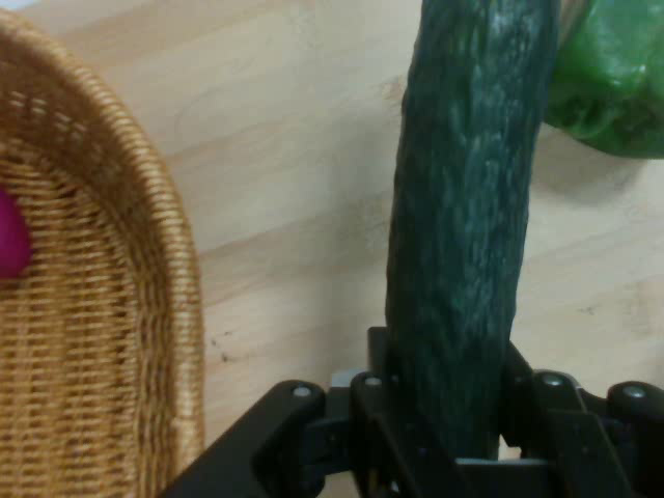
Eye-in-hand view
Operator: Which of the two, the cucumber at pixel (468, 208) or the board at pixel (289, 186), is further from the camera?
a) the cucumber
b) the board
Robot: b)
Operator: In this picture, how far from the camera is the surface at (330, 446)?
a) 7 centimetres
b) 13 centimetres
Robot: b)
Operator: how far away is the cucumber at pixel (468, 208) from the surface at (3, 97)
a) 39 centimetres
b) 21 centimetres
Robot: b)
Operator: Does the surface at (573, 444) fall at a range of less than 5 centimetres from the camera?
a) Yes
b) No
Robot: b)
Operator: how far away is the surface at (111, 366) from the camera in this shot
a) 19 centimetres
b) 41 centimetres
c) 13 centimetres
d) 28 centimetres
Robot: d)
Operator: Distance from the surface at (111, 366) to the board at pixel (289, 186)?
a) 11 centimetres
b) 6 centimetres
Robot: a)
